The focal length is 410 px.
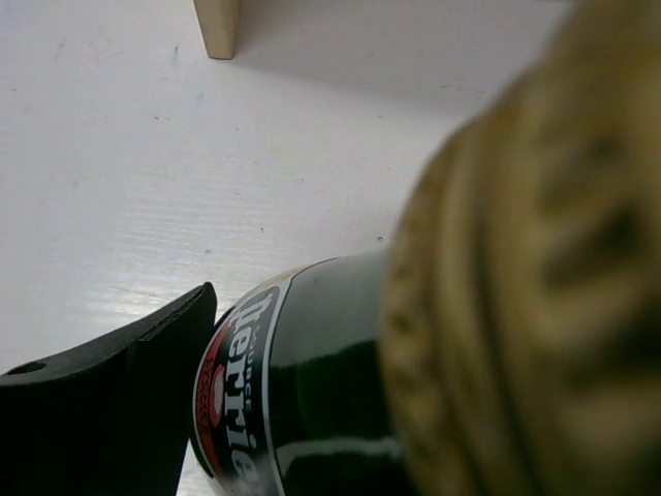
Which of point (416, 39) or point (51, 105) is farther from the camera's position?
point (416, 39)

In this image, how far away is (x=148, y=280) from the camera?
19.3 cm

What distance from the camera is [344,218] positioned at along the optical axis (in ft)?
0.697

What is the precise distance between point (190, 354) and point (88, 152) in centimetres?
14.8

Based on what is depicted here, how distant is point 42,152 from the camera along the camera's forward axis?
208mm

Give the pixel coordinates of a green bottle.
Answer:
[321,393]

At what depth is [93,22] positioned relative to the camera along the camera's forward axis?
236mm

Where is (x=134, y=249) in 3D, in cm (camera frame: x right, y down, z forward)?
(-9.5, -0.1, 19.7)

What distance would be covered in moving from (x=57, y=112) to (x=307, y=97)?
0.136m

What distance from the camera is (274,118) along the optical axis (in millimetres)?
227

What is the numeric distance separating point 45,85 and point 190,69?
78mm

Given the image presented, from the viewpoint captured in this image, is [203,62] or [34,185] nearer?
[34,185]

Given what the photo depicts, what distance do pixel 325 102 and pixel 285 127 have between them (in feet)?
0.095

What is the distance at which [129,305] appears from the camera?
0.621 ft

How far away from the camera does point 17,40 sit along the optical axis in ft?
0.745

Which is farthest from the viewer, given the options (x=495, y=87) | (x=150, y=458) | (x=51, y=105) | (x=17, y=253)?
(x=495, y=87)

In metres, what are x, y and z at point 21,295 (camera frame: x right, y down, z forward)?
(-0.143, 0.021, 0.186)

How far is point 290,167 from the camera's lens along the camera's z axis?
218 mm
